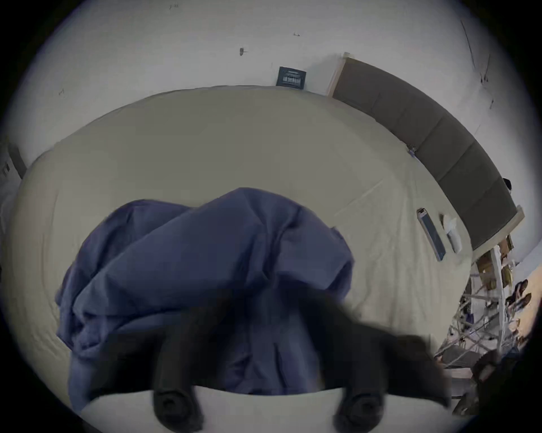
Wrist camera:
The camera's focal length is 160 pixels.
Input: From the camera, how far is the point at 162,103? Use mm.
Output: About 372 mm.
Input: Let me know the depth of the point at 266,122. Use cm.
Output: The point at 266,122 sits about 33.7 cm away.
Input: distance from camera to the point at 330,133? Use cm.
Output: That's 37.3 cm.
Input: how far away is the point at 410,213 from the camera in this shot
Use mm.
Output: About 265 mm.
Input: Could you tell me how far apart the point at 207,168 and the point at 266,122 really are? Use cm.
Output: roughly 21.2 cm
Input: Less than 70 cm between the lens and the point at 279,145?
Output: Yes.
